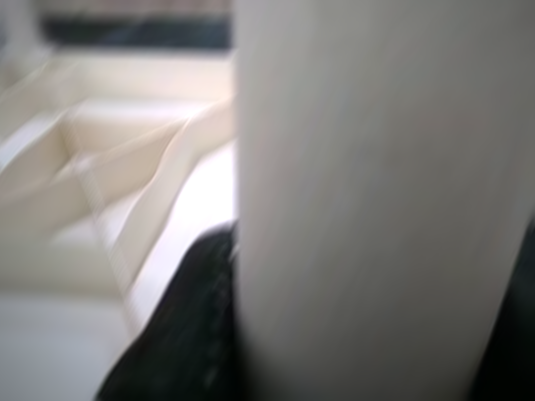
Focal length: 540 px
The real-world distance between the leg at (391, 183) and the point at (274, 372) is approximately 2.8 cm.
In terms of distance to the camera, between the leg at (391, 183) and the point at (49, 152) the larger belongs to the point at (49, 152).
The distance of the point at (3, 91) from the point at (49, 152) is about 13.1 cm.
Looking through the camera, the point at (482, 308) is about 5.9 cm away.
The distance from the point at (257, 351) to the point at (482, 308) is 2.7 cm.
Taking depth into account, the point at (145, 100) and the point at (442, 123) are 48.2 cm apart.
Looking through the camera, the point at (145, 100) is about 50.9 cm away.
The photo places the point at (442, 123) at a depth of 5.2 cm.
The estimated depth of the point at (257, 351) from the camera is 6.5 cm.
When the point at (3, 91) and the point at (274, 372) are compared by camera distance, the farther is the point at (3, 91).
